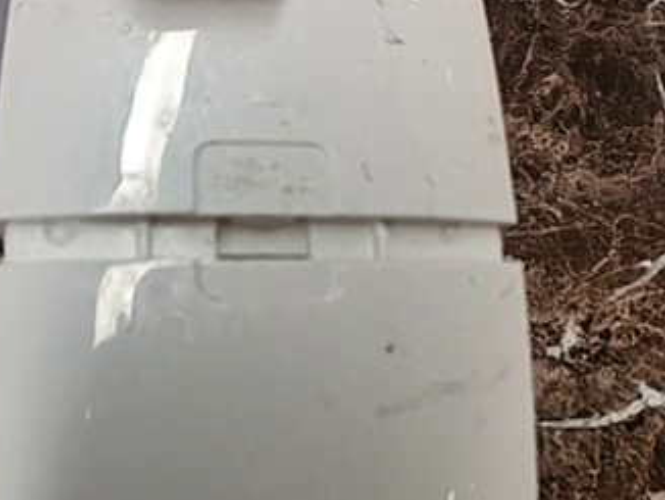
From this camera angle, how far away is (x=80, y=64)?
0.215 ft

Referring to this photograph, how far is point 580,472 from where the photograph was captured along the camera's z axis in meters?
0.249

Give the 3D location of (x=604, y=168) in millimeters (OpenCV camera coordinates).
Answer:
(127, -39, 310)

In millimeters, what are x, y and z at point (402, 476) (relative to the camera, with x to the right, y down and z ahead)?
(7, 21, 63)

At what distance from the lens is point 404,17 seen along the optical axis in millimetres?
75

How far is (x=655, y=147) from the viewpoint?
30.2cm

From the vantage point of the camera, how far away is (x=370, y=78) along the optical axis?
7.2cm

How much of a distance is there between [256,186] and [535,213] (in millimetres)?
271

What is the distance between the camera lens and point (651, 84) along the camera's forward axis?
0.319m

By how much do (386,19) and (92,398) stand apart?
0.050 m

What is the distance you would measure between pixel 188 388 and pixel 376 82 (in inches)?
1.44

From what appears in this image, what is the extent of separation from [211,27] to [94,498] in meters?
0.048

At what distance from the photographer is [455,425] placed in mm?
65

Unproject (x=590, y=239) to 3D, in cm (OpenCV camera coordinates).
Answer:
(11.4, -0.6, 29.7)

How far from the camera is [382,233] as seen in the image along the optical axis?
0.070 metres

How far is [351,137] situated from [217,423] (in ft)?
0.101

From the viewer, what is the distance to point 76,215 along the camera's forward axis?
0.062 meters
